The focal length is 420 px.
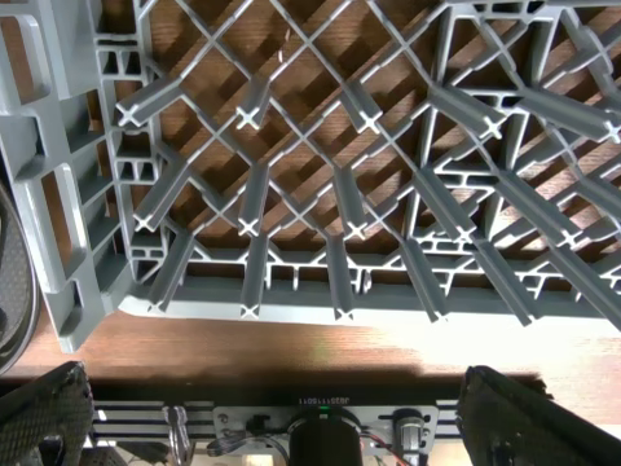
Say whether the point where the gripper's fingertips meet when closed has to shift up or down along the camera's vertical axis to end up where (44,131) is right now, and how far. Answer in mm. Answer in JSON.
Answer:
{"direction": "up", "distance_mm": 86}

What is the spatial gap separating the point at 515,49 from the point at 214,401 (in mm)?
358

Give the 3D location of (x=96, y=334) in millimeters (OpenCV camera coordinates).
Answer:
(-196, 93, 368)

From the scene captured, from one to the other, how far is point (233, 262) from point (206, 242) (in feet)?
0.090

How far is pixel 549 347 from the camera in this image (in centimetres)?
38.2

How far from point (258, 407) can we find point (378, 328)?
0.127m

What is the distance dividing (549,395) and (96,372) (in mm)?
426

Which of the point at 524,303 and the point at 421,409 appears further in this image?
the point at 421,409

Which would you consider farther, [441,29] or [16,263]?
[16,263]

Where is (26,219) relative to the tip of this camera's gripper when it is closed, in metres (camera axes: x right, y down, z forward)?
(-0.131, -0.041, 0.099)

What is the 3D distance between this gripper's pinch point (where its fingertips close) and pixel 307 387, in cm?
32.2

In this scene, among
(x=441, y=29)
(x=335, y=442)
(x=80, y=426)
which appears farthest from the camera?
(x=335, y=442)

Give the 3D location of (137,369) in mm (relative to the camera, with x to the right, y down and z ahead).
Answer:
(-165, 131, 389)

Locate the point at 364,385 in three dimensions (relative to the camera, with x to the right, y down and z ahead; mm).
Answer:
(50, 144, 402)

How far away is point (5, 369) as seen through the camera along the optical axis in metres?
0.338

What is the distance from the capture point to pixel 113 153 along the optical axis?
26.7 cm

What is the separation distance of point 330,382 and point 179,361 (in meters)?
0.144

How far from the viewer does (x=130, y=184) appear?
10.91 inches

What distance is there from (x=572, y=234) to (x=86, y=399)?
22.6cm

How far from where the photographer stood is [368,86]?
26.7cm

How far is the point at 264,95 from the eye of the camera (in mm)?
226

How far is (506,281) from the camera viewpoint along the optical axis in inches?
10.74

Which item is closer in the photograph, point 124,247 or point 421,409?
point 124,247

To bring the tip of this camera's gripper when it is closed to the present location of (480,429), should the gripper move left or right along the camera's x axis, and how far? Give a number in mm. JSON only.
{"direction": "right", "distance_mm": 43}

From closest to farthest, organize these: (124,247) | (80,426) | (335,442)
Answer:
(80,426) → (124,247) → (335,442)

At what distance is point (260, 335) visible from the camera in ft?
1.213

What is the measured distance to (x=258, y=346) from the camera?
1.232 feet
